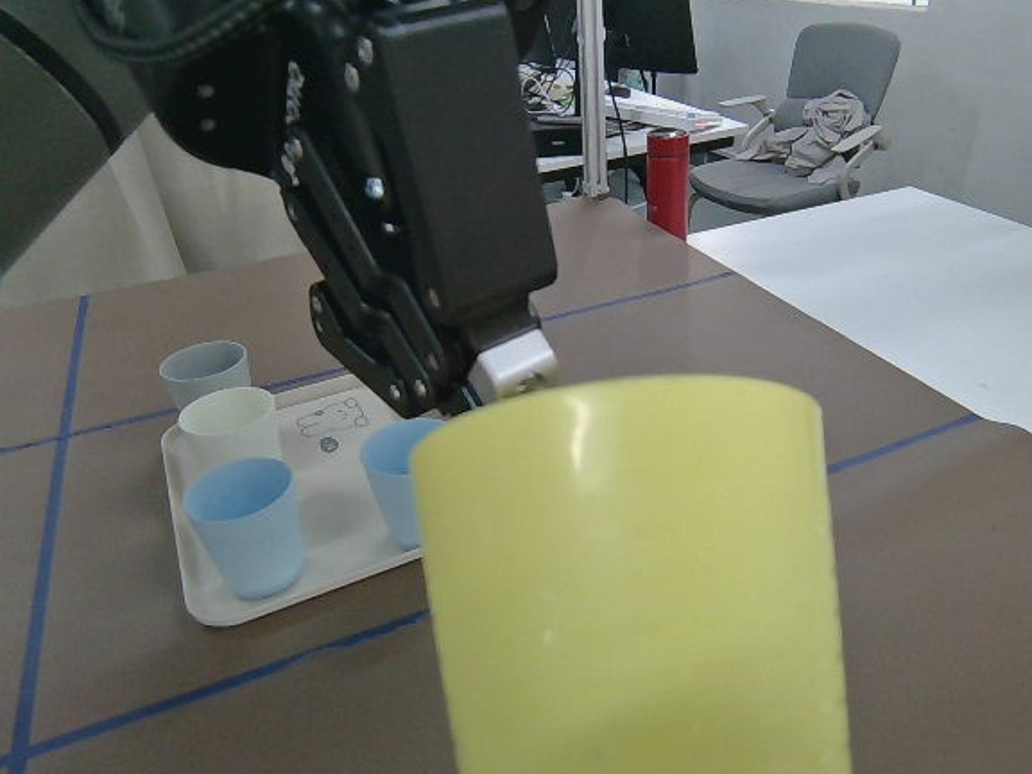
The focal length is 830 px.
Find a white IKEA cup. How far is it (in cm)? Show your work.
Position in the image: (208, 366)
Opposite edges: (166, 383), (246, 356)
Apparent size = √((246 − 166)² + (383 − 356)²) = 84 px
Physical size ≈ 7.3 cm
Distance from the camera = focal length × physical size ÷ apparent size = 830 × 7.3 ÷ 84 = 72.1 cm
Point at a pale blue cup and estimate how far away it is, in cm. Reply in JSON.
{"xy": [387, 450], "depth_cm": 64.1}
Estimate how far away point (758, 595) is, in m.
0.151
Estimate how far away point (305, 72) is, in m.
0.201
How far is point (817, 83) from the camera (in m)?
2.898
